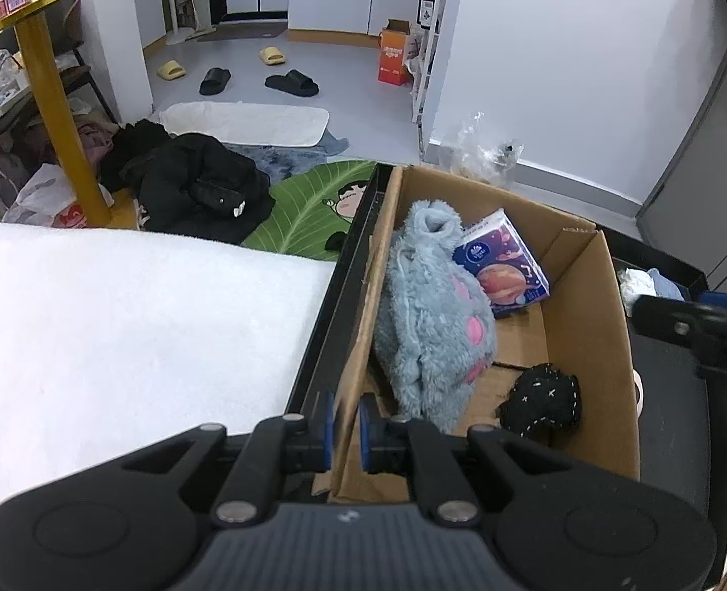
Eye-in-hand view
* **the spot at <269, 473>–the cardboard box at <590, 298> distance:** 23.7 cm.
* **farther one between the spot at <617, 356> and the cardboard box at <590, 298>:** The cardboard box at <590, 298>.
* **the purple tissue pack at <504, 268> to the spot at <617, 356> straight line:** 9.7 cm.
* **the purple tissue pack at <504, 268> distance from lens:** 24.3 cm.
